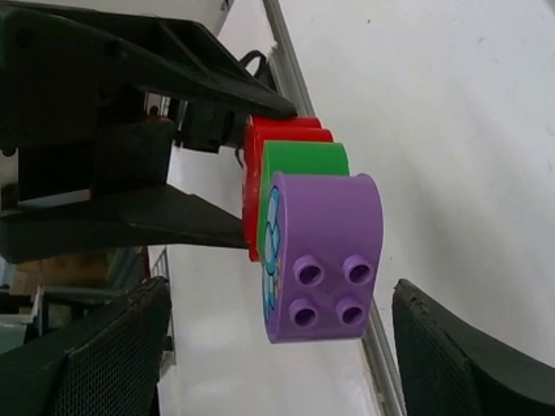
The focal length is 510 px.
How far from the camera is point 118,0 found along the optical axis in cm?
86.2

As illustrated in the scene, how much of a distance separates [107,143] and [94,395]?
18.9 centimetres

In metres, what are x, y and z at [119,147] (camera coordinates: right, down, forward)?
(-0.082, -0.031, 0.273)

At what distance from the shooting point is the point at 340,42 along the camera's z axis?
0.57m

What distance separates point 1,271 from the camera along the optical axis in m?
4.48

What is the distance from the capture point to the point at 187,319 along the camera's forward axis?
2.900 ft

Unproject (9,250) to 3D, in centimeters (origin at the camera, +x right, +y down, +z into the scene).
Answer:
(-12.2, 2.0, 23.7)

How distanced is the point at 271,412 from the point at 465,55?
17.10 inches

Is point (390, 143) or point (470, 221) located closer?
point (470, 221)

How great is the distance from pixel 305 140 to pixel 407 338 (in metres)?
0.11

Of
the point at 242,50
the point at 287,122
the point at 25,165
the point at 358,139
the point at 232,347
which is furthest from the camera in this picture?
the point at 242,50

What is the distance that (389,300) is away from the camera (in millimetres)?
446

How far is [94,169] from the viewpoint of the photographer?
0.27m

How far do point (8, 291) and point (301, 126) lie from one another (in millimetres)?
4841

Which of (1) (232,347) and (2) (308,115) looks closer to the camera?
(2) (308,115)

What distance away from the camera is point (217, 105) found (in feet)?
0.75

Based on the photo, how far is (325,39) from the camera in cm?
60.3

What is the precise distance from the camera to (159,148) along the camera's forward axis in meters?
0.29

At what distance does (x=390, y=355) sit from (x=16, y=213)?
12.53 inches

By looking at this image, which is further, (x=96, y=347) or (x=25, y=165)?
(x=25, y=165)

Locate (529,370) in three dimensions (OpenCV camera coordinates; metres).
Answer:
(0.042, 0.027, 0.081)

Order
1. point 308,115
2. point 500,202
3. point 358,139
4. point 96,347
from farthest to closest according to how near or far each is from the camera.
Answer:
point 308,115 > point 358,139 > point 500,202 > point 96,347

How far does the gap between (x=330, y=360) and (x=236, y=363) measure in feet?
0.75
